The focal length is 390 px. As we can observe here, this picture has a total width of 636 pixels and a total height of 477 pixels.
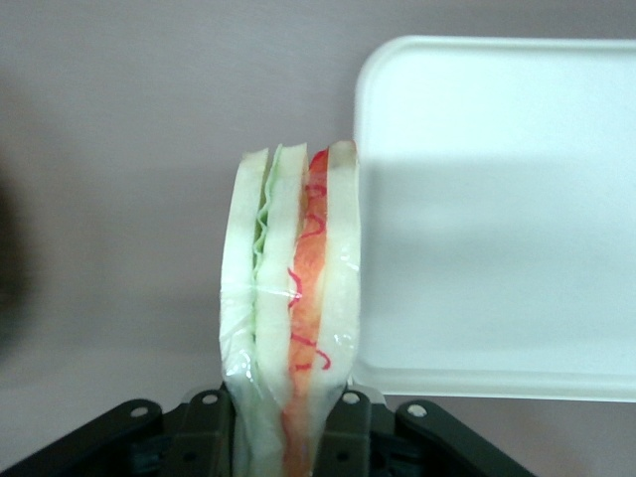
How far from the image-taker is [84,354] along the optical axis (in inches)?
12.95

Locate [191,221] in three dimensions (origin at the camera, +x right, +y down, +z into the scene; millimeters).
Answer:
(-97, -17, 289)

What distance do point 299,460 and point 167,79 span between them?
246 mm

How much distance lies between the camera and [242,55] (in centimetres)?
25.0

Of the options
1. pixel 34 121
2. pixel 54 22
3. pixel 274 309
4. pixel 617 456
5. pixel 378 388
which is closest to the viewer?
pixel 274 309

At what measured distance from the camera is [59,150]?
273 mm

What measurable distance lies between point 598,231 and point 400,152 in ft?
0.523

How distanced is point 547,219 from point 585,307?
0.279 feet

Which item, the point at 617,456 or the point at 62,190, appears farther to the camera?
the point at 617,456

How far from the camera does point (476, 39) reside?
23.8cm

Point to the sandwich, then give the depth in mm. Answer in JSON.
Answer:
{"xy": [294, 298], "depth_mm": 125}

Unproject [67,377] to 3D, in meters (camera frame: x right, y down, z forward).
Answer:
(-0.223, 0.118, 0.337)

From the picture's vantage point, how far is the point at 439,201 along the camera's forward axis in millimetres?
275

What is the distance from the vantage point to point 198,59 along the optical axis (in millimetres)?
252

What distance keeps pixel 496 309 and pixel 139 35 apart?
322 millimetres

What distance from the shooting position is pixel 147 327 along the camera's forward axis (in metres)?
0.319

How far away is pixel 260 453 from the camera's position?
0.355 feet

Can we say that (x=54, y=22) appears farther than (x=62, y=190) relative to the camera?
No
